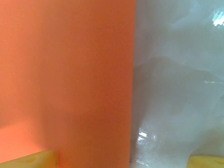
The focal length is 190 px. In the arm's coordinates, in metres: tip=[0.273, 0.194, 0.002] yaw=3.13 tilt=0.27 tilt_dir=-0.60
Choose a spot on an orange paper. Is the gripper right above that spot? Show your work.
Orange paper: at (58, 66)
Where the gripper would land: (126, 159)
Offset right in the picture: about -0.028 m
Offset up in the picture: about 0.047 m
Picture right, in the arm's axes = (cos(yaw), sin(yaw)) = (cos(3.13), sin(3.13)) = (-1.000, 0.012)
Picture up, in the arm's axes = (-sin(yaw), cos(yaw)) = (-0.012, -1.000)
Move = offset right * picture right + offset up * picture up = -0.028 * (-1.000, 0.012) + 0.047 * (-0.012, -1.000) = (0.027, -0.047) m
Goal = tip + move = (0.273, 0.194) + (0.027, -0.047) = (0.300, 0.147) m
Distance to move = sqrt(0.027^2 + (-0.047)^2) = 0.054 m
Lined up (within 0.02 m)? 0.054 >= 0.02, so no
